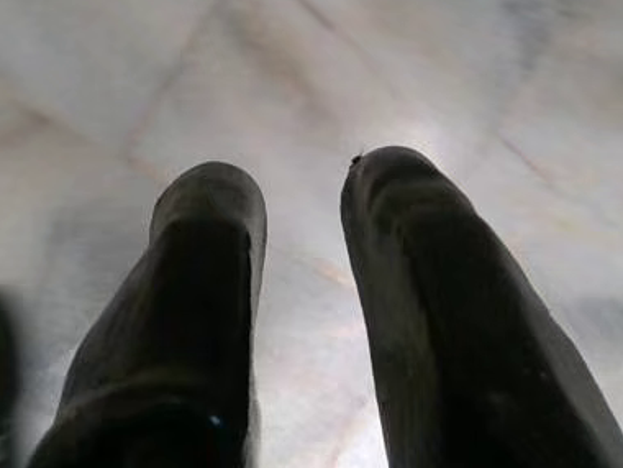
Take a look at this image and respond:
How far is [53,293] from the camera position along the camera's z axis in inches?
24.63

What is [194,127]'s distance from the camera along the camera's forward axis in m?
0.628

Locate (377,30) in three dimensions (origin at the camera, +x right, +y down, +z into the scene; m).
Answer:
(0.061, -0.190, 0.636)

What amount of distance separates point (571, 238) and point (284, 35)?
335 mm

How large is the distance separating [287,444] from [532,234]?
0.312 m

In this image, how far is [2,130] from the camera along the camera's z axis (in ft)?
2.016

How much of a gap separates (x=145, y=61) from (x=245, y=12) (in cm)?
10.4

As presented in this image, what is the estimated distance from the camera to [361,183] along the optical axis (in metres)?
0.103

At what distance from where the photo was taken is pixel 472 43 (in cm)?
64.0

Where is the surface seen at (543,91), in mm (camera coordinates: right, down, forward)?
(218, -134, 643)

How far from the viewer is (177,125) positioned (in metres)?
0.626

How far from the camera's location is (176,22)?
2.046 ft

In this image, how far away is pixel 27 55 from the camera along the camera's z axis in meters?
0.613

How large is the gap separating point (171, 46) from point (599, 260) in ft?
1.492

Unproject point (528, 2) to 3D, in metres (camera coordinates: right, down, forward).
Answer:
(0.203, -0.216, 0.641)

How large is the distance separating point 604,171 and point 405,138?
19.1cm

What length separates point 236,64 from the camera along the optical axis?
2.063 ft

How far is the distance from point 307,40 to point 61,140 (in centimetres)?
24.9
